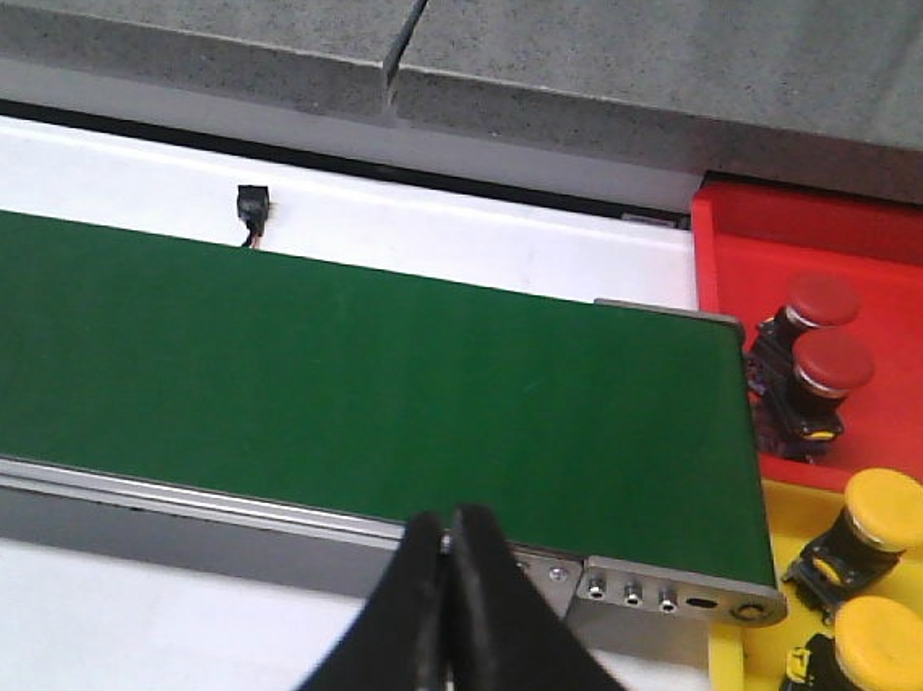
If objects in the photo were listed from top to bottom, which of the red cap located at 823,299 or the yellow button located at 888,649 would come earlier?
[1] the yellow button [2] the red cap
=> 2
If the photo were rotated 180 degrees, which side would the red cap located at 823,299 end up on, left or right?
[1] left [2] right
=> 1
